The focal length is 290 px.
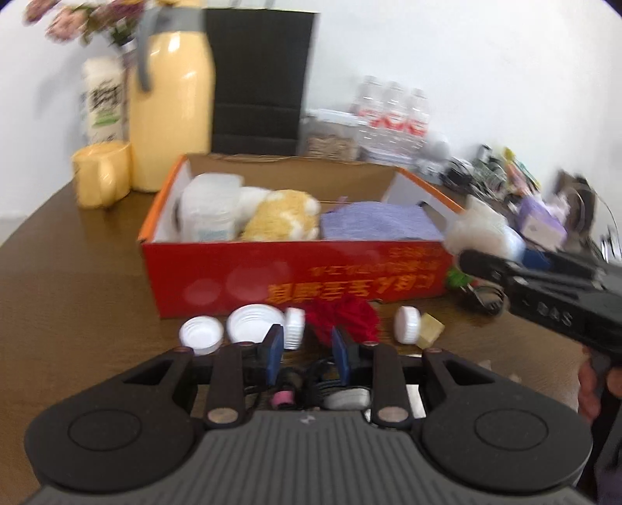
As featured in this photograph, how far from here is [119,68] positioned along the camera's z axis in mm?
354

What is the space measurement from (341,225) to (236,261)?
17.7 cm

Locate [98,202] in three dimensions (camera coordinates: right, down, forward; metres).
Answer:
(-0.303, -0.081, 0.332)

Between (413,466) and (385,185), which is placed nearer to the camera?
(413,466)

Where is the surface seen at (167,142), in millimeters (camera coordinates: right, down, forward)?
(-204, -169, 361)

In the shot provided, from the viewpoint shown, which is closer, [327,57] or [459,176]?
[327,57]

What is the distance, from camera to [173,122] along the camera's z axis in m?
0.350

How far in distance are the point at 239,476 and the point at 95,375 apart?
0.587ft

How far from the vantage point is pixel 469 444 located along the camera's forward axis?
1.75 inches

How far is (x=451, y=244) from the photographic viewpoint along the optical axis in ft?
0.656

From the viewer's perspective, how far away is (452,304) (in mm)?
273

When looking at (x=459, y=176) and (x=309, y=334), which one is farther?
(x=459, y=176)

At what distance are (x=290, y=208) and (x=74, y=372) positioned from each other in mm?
235

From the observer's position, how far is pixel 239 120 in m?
0.491

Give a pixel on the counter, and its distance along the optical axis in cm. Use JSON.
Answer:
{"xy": [78, 295], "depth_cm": 20.3}

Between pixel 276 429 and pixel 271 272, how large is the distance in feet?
0.491

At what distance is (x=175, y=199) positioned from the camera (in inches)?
10.24

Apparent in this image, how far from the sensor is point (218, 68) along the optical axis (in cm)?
43.2
